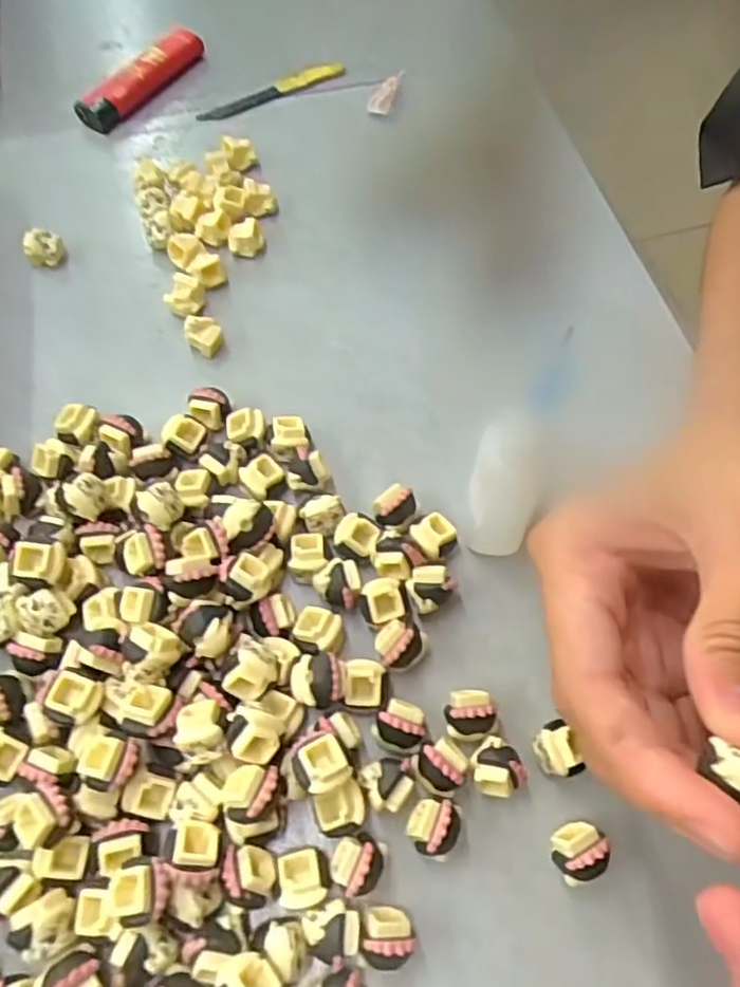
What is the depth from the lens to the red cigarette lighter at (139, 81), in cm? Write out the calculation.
Opposite edges: (84, 124), (199, 37)
Physical span parallel to the image plane: about 7.5 cm
Apparent span = sqrt((199 - 84)^2 + (124 - 37)^2) = 144 px
Focal length: about 710 px
Depth = focal length * physical span / apparent span = 710 * 7.5 / 144 = 37.0 cm
